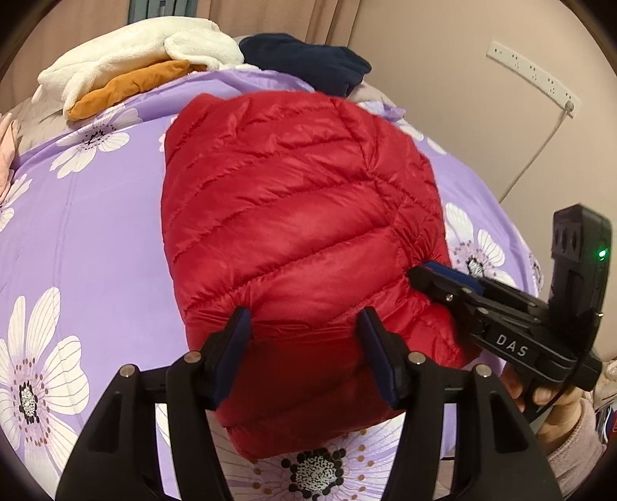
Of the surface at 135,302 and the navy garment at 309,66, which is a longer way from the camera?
Looks like the navy garment at 309,66.
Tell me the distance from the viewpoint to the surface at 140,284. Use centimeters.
19.2 centimeters from the camera.
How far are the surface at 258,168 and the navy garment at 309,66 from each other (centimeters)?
Somewhere around 52.6 centimeters.
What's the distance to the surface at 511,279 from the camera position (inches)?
Approximately 11.4 inches.
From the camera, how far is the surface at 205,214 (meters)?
Maybe 0.126 meters.
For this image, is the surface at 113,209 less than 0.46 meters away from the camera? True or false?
True.
